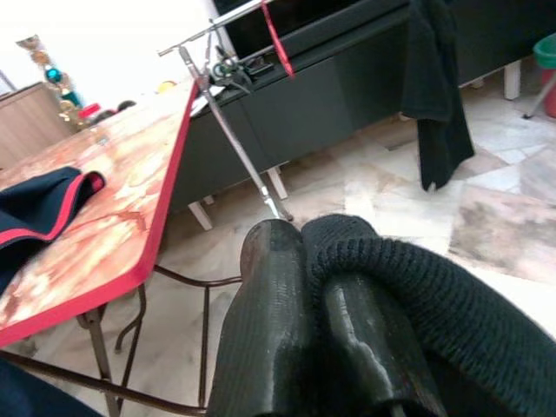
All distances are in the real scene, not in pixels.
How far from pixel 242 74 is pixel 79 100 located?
74.7 cm

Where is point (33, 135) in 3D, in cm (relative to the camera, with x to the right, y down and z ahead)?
(-88.3, -25.9, 123.8)

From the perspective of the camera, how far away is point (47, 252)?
1.355ft

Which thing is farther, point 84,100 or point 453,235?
point 84,100

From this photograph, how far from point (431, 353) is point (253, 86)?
4.001ft

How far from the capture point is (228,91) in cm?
123.5

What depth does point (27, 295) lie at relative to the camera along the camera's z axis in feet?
1.150

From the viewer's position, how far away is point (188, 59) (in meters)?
0.856

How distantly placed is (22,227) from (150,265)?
0.634ft

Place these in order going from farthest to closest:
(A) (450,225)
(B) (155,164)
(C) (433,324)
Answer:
(A) (450,225) > (B) (155,164) > (C) (433,324)

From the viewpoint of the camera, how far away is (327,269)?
0.214 ft

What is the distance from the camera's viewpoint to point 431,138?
0.972 meters

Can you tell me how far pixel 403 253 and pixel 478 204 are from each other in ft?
3.755

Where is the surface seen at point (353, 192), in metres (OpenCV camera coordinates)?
(0.276, -0.062, 1.350)

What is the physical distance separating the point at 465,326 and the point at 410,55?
914 mm

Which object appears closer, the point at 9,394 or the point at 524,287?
the point at 9,394

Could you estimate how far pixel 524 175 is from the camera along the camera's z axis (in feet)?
3.470

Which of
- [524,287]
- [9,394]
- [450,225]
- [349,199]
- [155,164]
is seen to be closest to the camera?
[9,394]

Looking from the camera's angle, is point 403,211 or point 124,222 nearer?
point 124,222

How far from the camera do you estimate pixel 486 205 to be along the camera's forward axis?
1.039 m

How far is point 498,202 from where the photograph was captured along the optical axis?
1.029 m

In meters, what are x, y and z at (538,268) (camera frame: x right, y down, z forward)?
(0.633, 0.149, 0.859)

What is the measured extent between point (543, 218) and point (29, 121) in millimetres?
1672
